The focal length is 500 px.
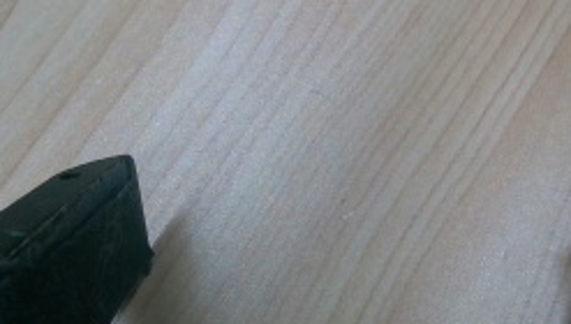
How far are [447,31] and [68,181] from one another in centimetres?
8.5

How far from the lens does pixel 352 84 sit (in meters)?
0.11

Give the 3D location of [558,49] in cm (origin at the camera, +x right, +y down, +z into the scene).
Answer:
(6.3, -2.6, 10.9)

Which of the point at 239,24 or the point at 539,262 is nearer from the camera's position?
the point at 539,262

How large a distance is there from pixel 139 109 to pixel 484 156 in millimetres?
75

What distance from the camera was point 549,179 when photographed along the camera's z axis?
0.317 ft

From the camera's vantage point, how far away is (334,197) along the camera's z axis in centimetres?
10.1

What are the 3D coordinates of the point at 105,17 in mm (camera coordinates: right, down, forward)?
(-42, -34, 127)

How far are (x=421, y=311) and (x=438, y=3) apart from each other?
7.3 cm

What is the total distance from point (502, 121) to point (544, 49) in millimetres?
22

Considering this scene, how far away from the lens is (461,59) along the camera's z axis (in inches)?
4.37

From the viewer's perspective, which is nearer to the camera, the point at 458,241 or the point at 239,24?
the point at 458,241

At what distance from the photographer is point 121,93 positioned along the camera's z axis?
0.12 m

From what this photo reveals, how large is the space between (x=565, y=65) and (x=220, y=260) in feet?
0.28

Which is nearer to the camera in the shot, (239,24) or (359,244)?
(359,244)

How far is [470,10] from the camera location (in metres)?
0.12

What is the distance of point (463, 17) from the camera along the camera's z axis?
0.12 meters

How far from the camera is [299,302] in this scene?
0.09 metres

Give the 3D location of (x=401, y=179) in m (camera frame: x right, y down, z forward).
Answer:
(0.024, 0.004, 0.101)

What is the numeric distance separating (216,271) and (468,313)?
0.158 feet

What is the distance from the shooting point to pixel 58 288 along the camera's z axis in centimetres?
6.7
